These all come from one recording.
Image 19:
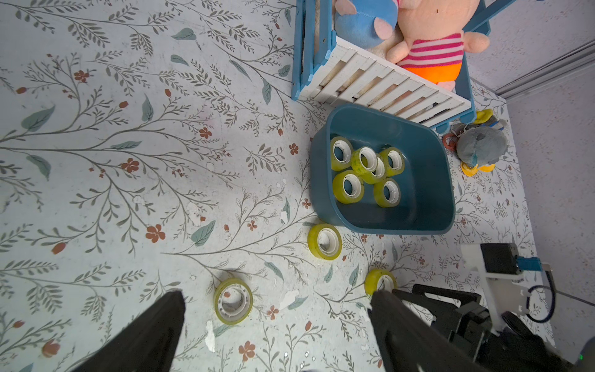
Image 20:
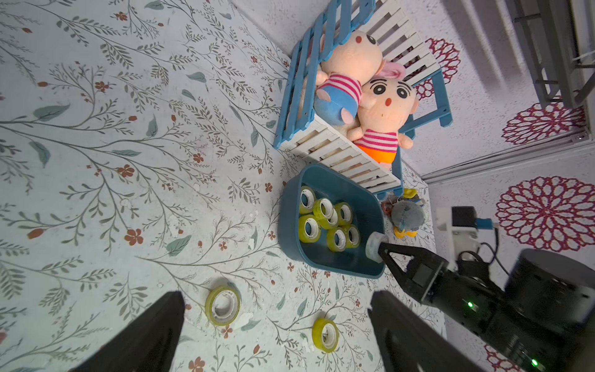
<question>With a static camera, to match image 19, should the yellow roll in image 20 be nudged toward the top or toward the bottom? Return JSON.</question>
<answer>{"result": "toward the top"}</answer>
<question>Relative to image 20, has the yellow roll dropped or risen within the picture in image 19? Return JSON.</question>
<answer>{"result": "risen"}</answer>
